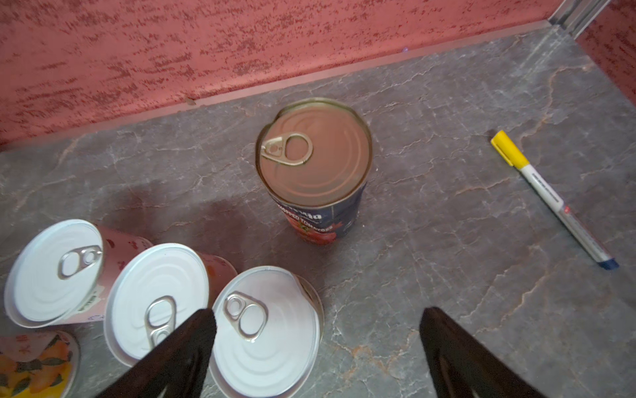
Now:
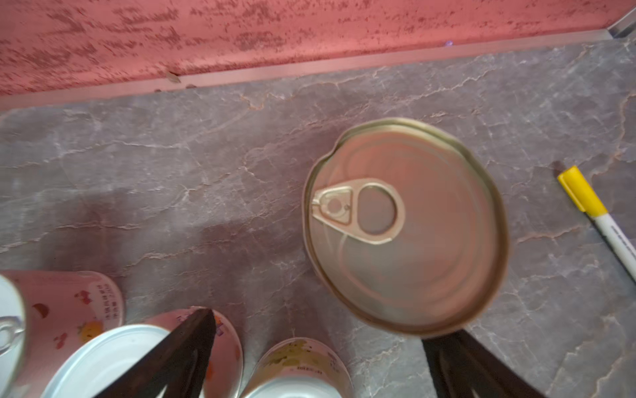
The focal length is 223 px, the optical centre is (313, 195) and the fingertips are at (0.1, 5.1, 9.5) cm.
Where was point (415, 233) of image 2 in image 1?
[318, 157]
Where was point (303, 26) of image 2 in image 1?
[282, 51]
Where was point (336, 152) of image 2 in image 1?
[276, 120]
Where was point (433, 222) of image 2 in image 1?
[329, 150]
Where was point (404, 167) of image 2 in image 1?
[315, 123]
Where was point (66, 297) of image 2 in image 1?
[123, 241]
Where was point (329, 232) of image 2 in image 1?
[270, 163]
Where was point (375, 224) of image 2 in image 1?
[296, 155]
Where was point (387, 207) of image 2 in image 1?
[303, 146]
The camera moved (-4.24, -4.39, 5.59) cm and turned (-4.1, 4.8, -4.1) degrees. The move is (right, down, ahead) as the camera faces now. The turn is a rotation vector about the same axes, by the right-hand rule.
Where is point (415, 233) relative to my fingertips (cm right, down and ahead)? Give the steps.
Same point in image 1: (318, 157)
Lens distortion: small
With the camera's turn undone = (318, 157) rotated by (4.1, -4.8, 4.1) degrees = (303, 140)
Disparity in x = 303 - 415 = -112 px
Pixels from centre = 303 - 313 = -10 px
Depth = (focal length * move right - pixels from centre * move ahead) / disparity = (223 * (-4.24) - (-10) * 5.59) / (-112) = (-945.52 - (-55.9)) / (-112) = -889.62 / (-112) = 7.9 cm
Right of the camera = (x - centre x) * depth / focal length = (415 - 313) * 7.9 / 223 = 3.6 cm
Down from the camera = (y - centre y) * depth / focal length = (233 - 195) * 7.9 / 223 = 1.3 cm
From the fingertips = (right, down, depth) - fingertips = (3.6, 1.3, 7.9) - (0.1, 5.1, 9.5) = (3.5, -3.8, -1.6) cm
Would closing now pinch that exact spot? no
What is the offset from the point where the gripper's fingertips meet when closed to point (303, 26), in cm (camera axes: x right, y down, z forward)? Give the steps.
Same point in image 1: (282, 51)
Lens distortion: small
With the camera's turn undone = (282, 51) rotated by (4.1, -4.8, 4.1) degrees = (272, 22)
Disparity in x = 272 - 303 = -31 px
Pixels from centre = 272 - 313 = -41 px
Depth = (focal length * move right - pixels from centre * move ahead) / disparity = (223 * (-4.24) - (-41) * 5.59) / (-31) = (-945.52 - (-229.19)) / (-31) = -716.33 / (-31) = 23.1 cm
Right of the camera: about -1.1 cm
Down from the camera: about -16.3 cm
From the fingertips = (right, down, depth) - fingertips = (-1.1, -16.3, 23.1) - (0.1, 5.1, 9.5) = (-1.2, -21.4, 13.6) cm
Would closing now pinch that exact spot? no
